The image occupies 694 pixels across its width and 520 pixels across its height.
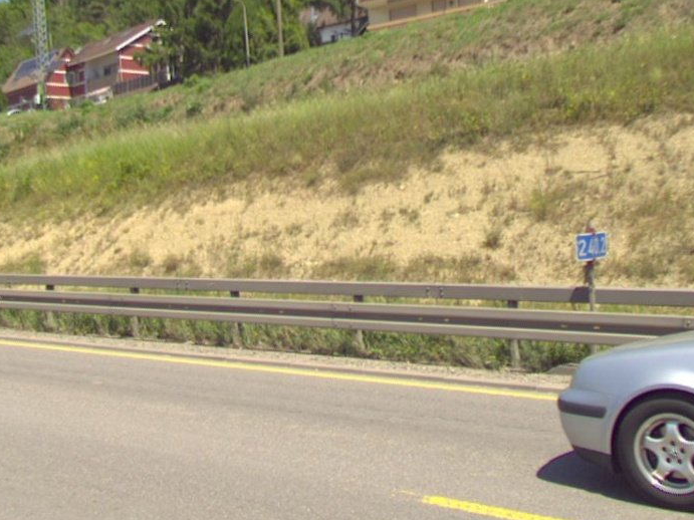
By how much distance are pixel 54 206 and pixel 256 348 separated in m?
14.3

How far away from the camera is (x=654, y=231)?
14.9 metres

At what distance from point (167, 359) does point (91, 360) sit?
0.96 m

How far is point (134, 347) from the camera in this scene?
13457 millimetres

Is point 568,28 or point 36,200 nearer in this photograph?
point 36,200

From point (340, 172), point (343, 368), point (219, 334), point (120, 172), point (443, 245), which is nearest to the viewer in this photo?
point (343, 368)

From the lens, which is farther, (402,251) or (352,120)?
(352,120)

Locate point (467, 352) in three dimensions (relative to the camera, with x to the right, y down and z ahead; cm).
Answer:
(127, 96, 1087)

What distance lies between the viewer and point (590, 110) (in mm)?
18340

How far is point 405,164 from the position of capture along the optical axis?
19433 mm

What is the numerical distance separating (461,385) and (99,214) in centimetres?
1551

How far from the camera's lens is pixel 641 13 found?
3539cm

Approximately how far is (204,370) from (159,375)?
22.6 inches

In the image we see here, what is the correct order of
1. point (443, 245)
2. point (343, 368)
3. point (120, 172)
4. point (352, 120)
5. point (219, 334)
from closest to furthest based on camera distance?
point (343, 368) → point (219, 334) → point (443, 245) → point (352, 120) → point (120, 172)

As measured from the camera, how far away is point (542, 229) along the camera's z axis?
16096 mm

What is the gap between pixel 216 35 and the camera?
232 ft

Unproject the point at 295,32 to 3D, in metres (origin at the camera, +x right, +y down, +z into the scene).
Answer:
(-3.90, -16.52, 74.23)

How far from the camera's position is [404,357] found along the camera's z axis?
11.4 metres

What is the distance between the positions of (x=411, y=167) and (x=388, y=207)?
128 centimetres

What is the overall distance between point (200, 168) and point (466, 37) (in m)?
20.4

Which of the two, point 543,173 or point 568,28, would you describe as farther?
point 568,28

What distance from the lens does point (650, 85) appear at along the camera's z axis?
59.9 ft

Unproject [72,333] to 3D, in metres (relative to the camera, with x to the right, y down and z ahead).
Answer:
(-4.18, 1.10, 15.02)
